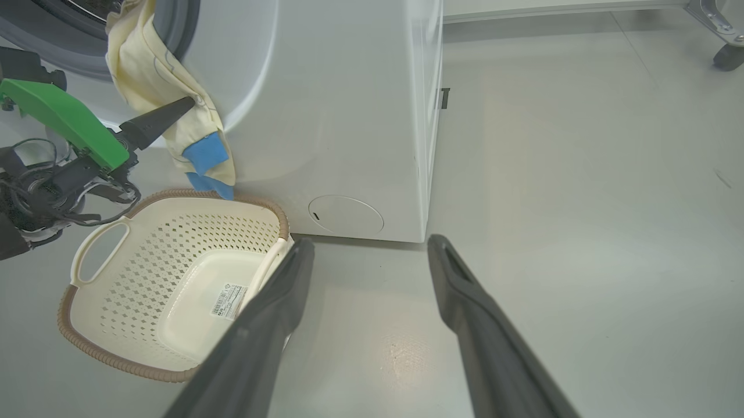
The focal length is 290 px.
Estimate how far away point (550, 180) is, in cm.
48.2
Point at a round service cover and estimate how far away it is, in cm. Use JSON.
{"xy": [346, 215], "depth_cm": 39.7}
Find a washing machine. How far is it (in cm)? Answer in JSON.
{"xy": [337, 116], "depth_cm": 25.7}
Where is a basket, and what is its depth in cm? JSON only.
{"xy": [104, 353], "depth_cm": 29.2}
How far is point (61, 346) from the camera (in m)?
0.472
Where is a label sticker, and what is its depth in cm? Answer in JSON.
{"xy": [229, 300], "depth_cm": 45.5}
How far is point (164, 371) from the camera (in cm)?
27.0
